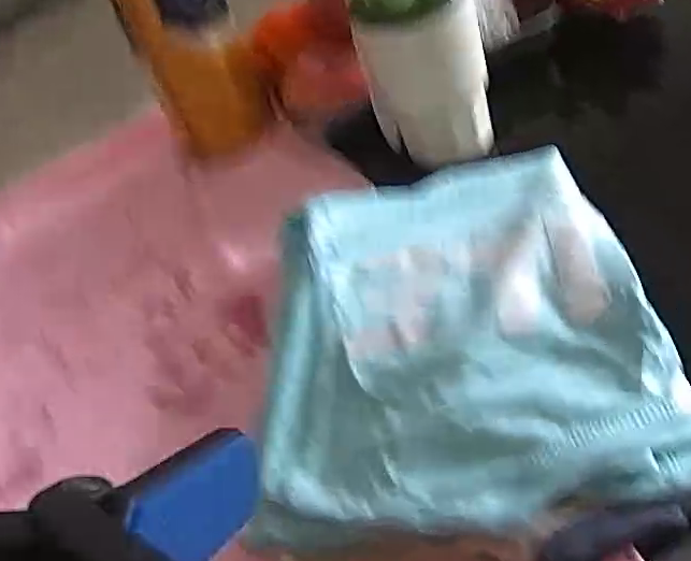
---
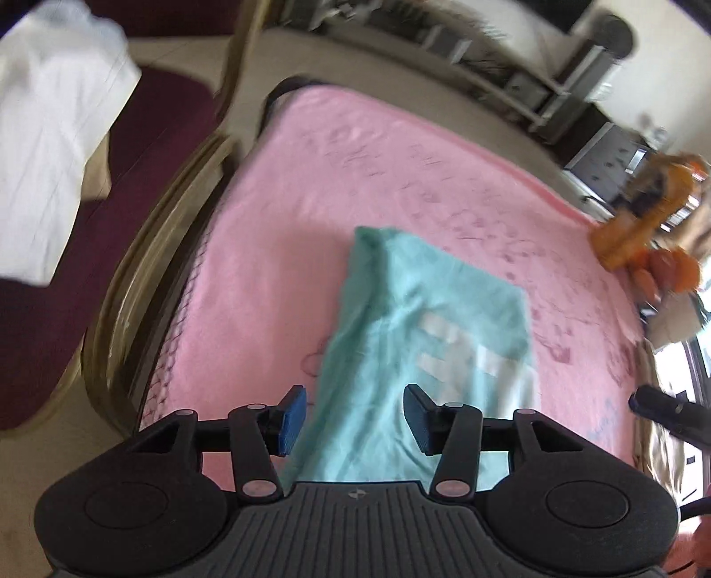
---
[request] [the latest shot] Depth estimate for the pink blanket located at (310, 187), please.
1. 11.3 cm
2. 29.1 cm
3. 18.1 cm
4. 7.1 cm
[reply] 2
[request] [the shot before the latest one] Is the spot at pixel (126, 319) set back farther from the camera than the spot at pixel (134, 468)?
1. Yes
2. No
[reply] 1
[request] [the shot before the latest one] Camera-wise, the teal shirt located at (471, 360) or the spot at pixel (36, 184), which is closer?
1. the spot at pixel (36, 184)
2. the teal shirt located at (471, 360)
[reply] 2
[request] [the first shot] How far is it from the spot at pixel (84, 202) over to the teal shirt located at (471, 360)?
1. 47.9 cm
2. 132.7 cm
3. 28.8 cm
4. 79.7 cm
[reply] 1
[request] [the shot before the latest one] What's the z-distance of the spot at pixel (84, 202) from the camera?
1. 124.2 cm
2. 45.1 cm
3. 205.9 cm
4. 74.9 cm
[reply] 4
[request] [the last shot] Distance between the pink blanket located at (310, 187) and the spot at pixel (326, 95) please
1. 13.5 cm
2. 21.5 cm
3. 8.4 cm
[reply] 2
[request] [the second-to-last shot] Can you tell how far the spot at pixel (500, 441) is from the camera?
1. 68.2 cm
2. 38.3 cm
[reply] 2
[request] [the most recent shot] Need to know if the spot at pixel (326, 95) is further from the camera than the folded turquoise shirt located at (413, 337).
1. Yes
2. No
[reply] 1
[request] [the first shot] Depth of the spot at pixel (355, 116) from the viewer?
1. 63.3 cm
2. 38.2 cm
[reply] 1
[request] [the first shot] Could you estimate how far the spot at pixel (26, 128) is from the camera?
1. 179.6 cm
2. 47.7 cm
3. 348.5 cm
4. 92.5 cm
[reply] 1
